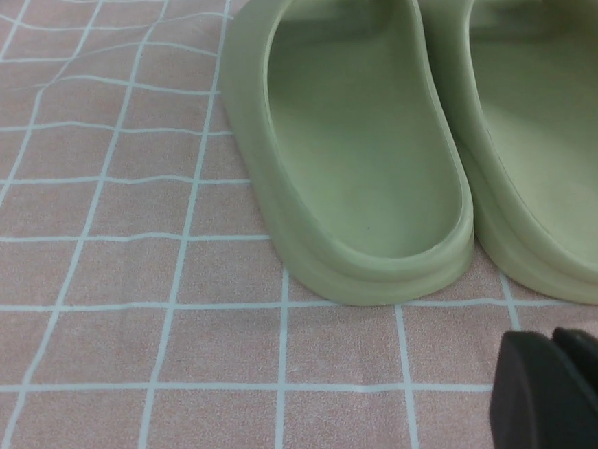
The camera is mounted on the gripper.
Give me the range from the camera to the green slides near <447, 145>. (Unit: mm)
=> About 282 mm
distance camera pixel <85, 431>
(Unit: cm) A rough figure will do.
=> About 22 cm
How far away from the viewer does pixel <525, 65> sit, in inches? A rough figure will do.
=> About 14 in
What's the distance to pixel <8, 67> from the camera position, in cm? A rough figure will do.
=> About 40 cm
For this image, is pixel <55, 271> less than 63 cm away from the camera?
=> Yes
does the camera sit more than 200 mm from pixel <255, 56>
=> Yes
